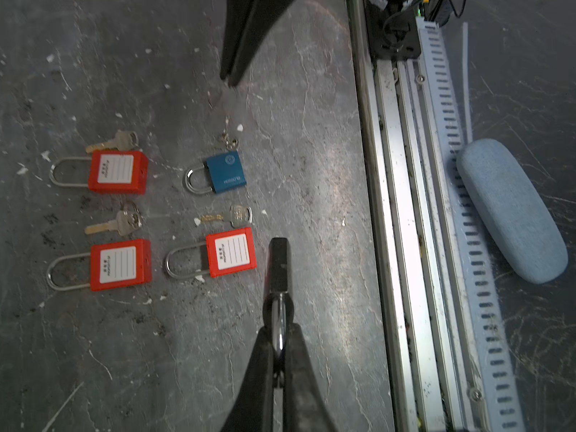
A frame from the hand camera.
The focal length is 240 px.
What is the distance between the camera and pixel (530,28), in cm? 37.6
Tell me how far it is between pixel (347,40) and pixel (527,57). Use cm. 28.0
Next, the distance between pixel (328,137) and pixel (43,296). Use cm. 32.9
